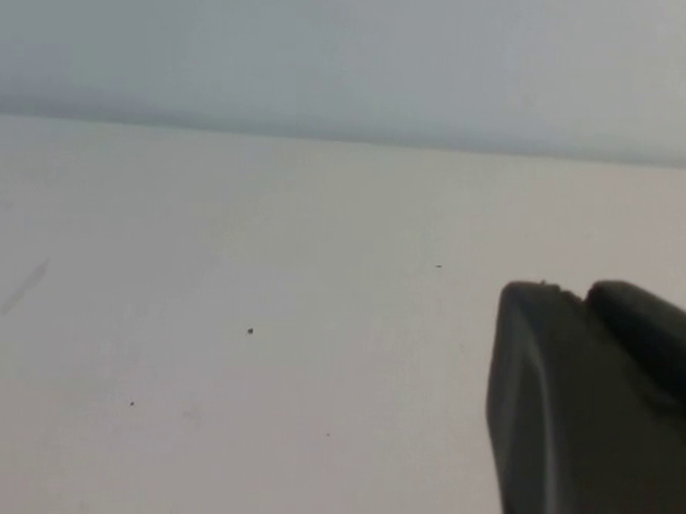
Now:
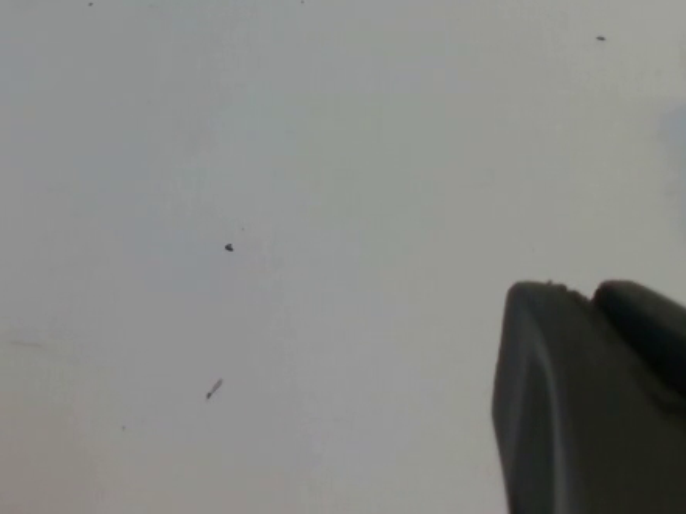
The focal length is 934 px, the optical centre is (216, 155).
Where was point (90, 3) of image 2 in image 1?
[132, 403]
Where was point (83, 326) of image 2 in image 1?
out of view
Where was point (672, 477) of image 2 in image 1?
on the gripper
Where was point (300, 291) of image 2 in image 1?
out of view
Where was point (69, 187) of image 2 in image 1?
out of view
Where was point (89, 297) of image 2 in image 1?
out of view
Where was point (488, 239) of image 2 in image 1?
out of view
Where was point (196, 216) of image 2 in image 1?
out of view
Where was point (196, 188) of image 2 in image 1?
out of view
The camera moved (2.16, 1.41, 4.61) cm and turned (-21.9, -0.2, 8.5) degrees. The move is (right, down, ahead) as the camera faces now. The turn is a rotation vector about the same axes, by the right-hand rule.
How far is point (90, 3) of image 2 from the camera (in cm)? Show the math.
Match in image 1: (132, 403)
Lens distortion: small
Corrected for the turn = (132, 403) rotated by (21.9, 0.2, -8.5) degrees = (148, 50)
Disparity in x = 148 - 90 = 58 px
Pixels from centre = 148 - 216 = -68 px
Depth = (focal length · move right - pixels from centre · move ahead) / disparity = (934 · 2.16 - (-68) · 4.61) / 58 = (2017.44 - (-313.48)) / 58 = 2330.92 / 58 = 40.2 cm
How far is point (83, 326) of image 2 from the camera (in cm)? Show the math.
Match in image 1: out of view, so can't triangulate
Estimated depth ≈ 27.8 cm
